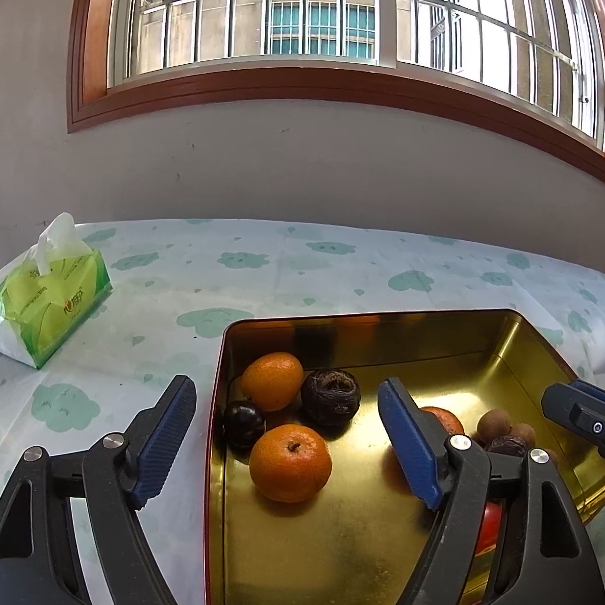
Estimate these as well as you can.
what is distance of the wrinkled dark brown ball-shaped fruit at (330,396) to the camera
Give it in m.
0.169 meters
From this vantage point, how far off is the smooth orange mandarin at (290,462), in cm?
12.3 centimeters
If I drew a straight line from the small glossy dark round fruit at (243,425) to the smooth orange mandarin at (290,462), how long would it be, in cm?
4.1 centimeters
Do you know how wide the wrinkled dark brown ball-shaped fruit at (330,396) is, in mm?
35 millimeters
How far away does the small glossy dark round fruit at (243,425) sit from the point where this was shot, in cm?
15.4 centimeters
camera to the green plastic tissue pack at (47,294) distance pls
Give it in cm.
20.8 centimeters
